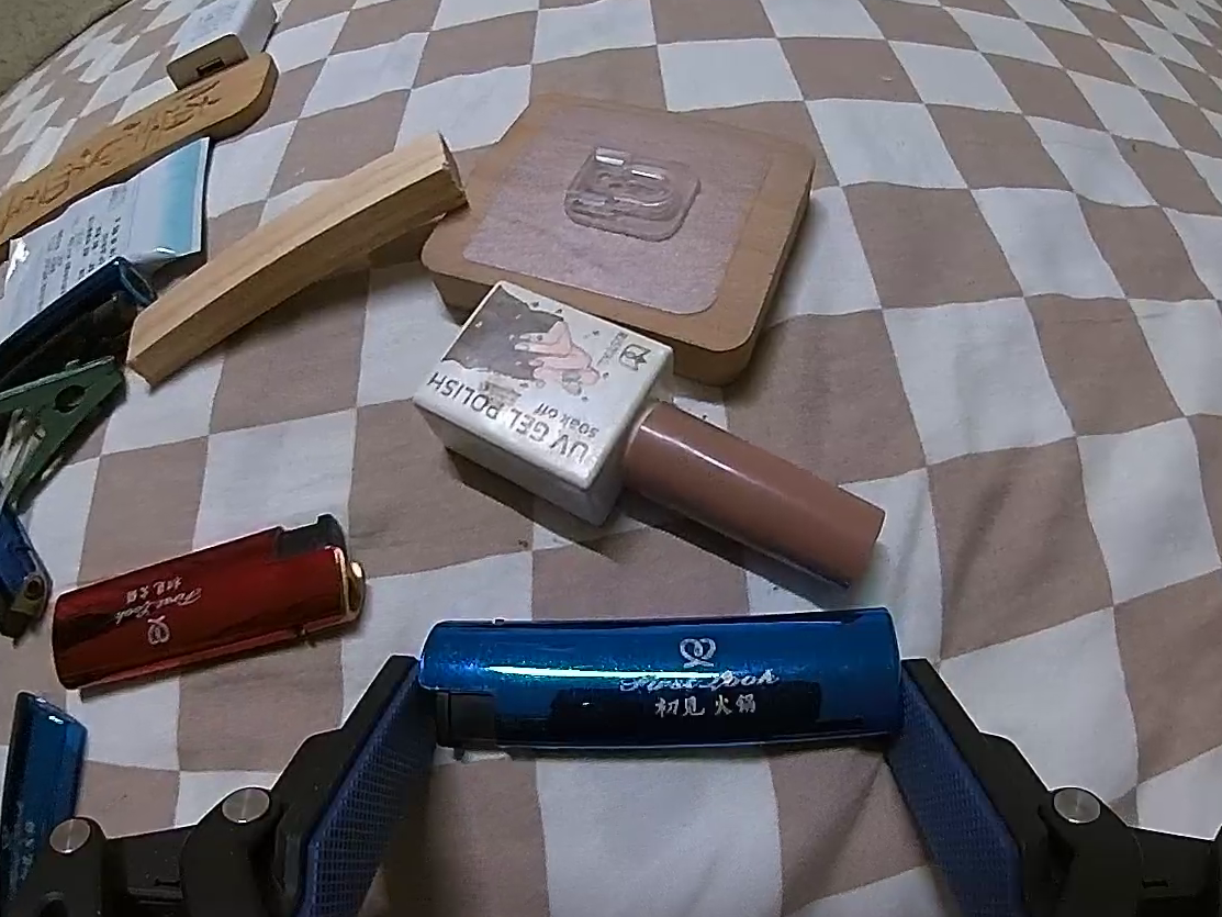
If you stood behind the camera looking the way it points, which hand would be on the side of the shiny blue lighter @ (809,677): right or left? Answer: right
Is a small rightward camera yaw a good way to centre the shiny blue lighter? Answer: yes
